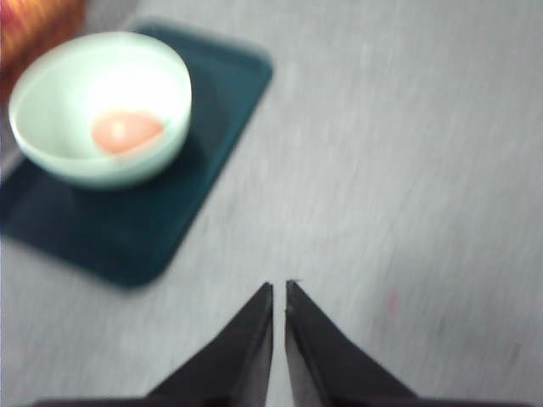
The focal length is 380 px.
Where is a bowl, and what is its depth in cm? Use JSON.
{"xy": [51, 136], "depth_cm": 31.1}
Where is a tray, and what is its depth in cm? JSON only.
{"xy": [126, 229], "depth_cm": 30.9}
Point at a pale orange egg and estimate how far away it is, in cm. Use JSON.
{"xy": [126, 131], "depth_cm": 32.5}
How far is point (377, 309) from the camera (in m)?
0.288
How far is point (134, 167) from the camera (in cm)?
28.1
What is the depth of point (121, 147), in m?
0.316
